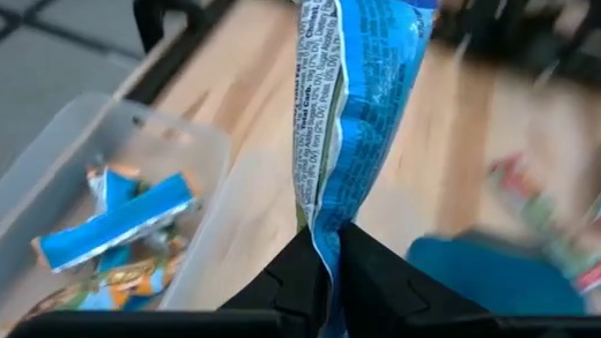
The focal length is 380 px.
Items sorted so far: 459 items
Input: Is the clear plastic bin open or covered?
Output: The clear plastic bin is open at the top.
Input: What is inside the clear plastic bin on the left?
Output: Several wrapped snack bars, some with blue wrappers, are in the clear bin.
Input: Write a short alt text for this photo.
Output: Gripper holding a blue snack wrapper
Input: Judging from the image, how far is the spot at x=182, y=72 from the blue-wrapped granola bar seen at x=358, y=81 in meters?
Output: 0.397m
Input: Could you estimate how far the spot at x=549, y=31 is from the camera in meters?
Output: 0.464m
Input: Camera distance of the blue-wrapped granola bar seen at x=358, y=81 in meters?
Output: 0.084m
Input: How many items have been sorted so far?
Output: 459 items
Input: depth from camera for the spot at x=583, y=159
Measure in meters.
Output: 0.417m
